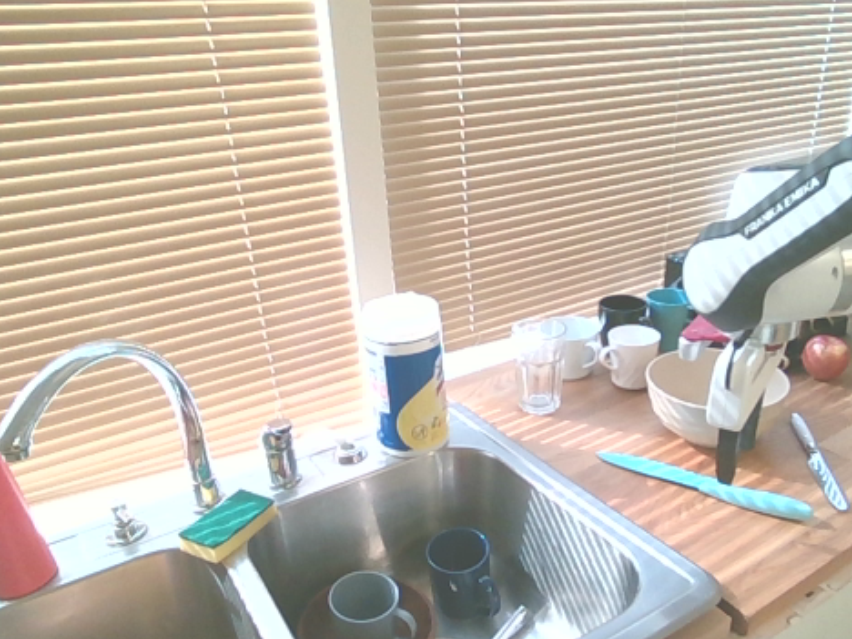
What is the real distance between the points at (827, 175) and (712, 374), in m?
0.27
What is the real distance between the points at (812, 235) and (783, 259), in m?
0.03
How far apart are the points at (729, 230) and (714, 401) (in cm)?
20.2
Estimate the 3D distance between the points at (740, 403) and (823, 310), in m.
0.13
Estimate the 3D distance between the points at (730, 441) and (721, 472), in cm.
4.8
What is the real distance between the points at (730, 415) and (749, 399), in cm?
3.4
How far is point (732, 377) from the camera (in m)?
0.71
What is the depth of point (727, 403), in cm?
72.2
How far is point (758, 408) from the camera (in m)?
0.85
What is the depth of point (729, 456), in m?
0.79
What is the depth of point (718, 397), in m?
0.73
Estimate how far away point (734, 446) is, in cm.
78.0
